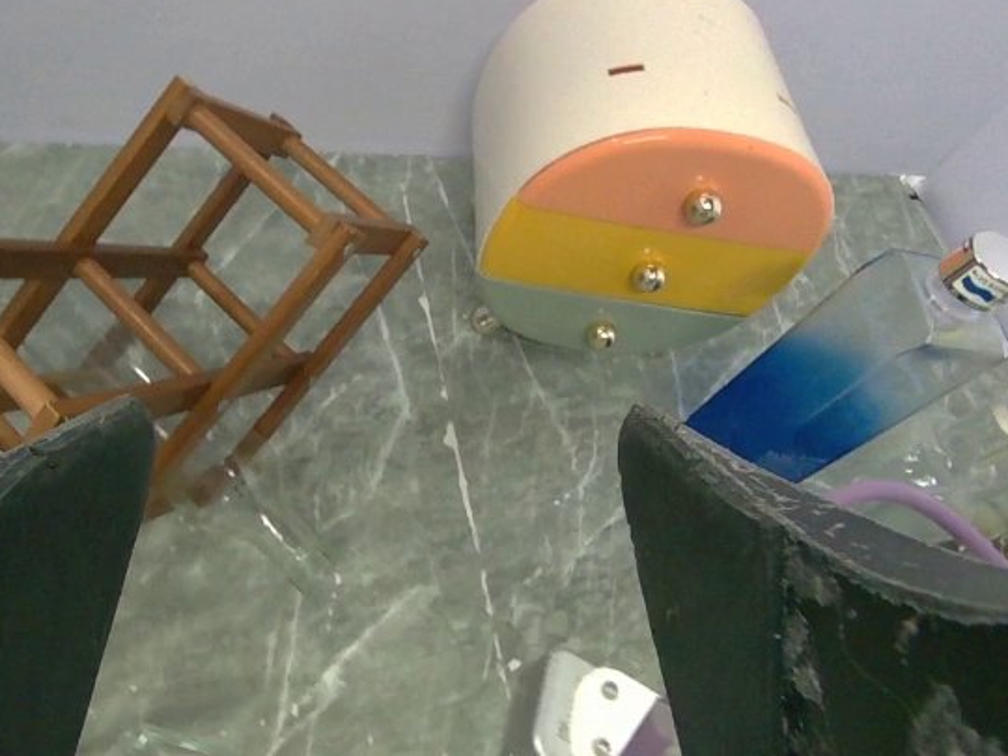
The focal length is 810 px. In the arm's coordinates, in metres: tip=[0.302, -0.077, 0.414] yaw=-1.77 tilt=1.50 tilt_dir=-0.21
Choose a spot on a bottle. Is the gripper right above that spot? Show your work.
Bottle: pixel (898, 336)
Going straight down, the gripper lands at: (232, 722)
Gap right in the image ≈ 0.292 m
Gap up in the image ≈ 0.153 m
Image right, in the arm's axes = (cos(yaw), sin(yaw)) = (cos(-1.77), sin(-1.77)) = (-0.198, -0.980)
Image up, in the arm's axes = (-sin(yaw), cos(yaw)) = (0.980, -0.198)
Move = gap right · image right + gap up · image up = 0.292 · (-0.198, -0.980) + 0.153 · (0.980, -0.198) = (0.092, -0.316) m
Target = tip + move = (0.302, -0.077) + (0.092, -0.316) = (0.394, -0.393) m
Length of the move = √(0.092² + (-0.316)²) = 0.329 m
Lined up (within 0.02 m)? 0.329 ≥ 0.02, so no
